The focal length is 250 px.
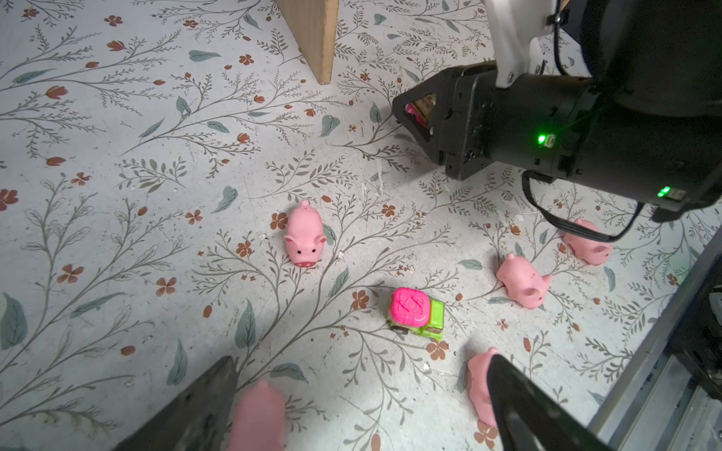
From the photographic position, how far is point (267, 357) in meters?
0.183

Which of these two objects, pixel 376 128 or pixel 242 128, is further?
pixel 376 128

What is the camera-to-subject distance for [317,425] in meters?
0.173

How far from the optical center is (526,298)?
0.225m

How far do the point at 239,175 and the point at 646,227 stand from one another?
1.593ft

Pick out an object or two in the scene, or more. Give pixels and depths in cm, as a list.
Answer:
- blurred pink toy [258,417]: 14.9 cm

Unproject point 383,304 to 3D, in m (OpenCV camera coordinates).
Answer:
(0.019, 0.063, 0.216)

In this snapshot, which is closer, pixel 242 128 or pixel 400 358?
pixel 400 358

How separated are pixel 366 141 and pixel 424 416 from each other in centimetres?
24.4

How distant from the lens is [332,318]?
0.666 feet

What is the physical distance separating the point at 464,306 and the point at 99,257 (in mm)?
293

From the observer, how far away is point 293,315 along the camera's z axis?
19.8 cm

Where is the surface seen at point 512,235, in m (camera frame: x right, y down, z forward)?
(0.162, 0.010, 0.273)

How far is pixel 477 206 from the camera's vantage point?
28.0 cm

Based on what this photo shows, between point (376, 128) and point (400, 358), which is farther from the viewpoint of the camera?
point (376, 128)

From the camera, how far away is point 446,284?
0.770 ft

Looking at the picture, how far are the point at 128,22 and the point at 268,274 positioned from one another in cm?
31.7

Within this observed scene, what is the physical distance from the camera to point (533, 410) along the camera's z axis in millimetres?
70
